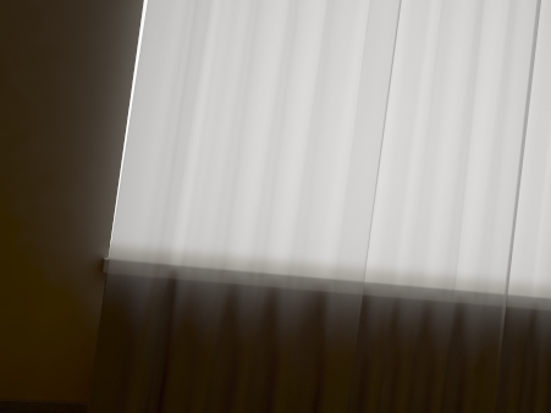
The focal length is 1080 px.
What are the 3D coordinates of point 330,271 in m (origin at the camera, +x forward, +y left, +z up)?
(3.06, -0.16, -0.18)

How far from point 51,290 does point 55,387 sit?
0.25 meters

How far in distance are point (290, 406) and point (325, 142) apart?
73 cm

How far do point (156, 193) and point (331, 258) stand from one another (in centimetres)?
54

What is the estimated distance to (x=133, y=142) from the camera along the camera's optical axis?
113 inches

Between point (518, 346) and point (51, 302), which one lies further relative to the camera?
point (518, 346)

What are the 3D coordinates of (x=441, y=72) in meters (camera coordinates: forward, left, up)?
(3.08, -0.48, 0.39)

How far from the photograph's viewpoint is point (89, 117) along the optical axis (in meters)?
2.93

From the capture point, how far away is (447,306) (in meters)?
3.11

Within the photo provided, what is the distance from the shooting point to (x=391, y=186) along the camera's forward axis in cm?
308

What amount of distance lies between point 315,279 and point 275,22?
72cm

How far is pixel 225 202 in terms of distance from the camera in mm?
2921

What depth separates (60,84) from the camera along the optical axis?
9.52 ft

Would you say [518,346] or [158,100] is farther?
[518,346]

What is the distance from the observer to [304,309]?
9.96 feet

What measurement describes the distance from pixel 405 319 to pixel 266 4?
0.97 meters

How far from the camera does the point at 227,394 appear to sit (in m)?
2.99

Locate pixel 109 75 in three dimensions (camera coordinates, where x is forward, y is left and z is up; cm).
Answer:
(293, 45, 36)

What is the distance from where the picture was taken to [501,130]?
3130mm

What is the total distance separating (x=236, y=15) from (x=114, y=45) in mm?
340

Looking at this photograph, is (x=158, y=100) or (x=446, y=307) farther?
(x=446, y=307)
